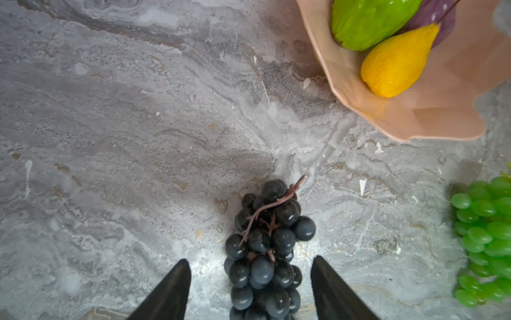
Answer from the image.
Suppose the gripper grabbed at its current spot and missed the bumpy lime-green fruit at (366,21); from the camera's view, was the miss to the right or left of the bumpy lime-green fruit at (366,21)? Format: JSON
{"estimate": "left"}
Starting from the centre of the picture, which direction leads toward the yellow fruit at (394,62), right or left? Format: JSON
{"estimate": "right"}
